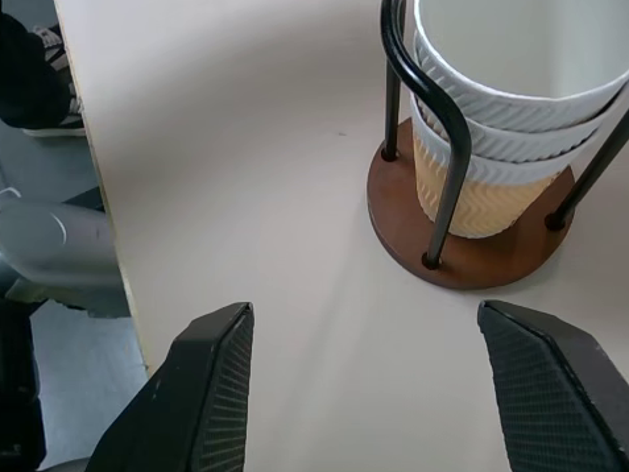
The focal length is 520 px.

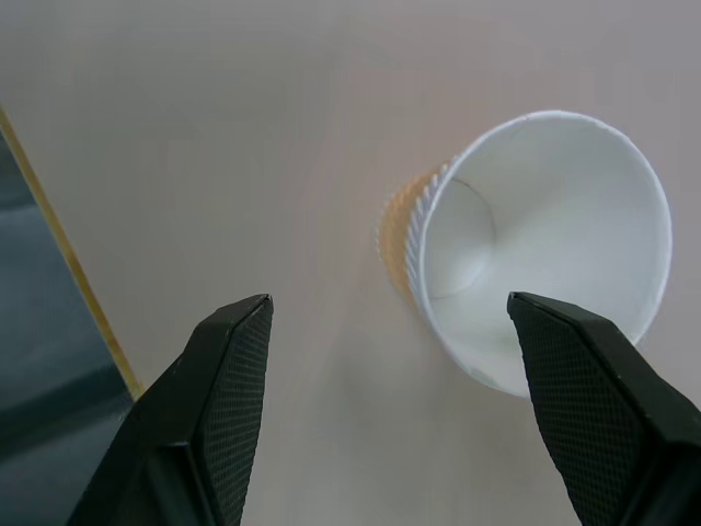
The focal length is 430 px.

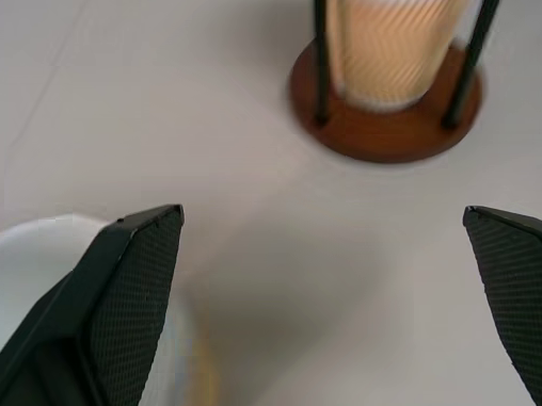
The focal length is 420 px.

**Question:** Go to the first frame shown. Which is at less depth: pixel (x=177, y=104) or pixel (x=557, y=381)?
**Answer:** Pixel (x=557, y=381).

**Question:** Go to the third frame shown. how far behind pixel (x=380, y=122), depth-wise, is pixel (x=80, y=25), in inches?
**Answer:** 3.4 in.

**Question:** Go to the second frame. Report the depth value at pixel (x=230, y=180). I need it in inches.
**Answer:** 7.1 in.

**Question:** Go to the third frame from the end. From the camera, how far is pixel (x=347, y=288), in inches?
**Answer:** 10.3 in.

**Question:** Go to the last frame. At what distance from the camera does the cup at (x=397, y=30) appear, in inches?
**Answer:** 6.7 in.

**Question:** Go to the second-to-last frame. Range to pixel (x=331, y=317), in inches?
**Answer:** 7.5 in.

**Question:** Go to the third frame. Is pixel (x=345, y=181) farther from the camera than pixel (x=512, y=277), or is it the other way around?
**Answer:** Pixel (x=345, y=181).

